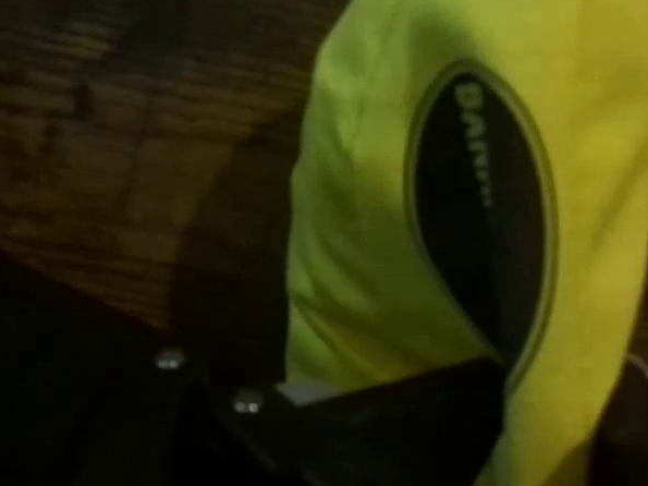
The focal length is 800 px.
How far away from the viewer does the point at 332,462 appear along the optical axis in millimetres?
94

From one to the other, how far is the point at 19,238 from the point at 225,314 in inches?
2.03

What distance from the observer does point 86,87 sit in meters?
0.19

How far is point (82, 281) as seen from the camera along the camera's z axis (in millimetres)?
194

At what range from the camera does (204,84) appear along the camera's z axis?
188mm

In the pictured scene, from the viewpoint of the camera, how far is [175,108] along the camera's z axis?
0.619 ft

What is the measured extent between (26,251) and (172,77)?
5.4cm

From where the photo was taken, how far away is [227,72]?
0.618ft

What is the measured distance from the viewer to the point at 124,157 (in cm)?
19.0

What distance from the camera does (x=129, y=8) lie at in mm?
184

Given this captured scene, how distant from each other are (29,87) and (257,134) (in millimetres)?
52

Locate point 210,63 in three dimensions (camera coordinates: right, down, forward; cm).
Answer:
(-2.6, -4.1, 18.7)

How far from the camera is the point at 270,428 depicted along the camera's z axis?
0.11 metres

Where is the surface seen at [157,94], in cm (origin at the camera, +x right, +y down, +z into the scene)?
(-3.8, -3.4, 18.8)

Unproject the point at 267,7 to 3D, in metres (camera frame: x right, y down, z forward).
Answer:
(-0.013, -0.054, 0.186)

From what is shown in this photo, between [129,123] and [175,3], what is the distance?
0.03 m
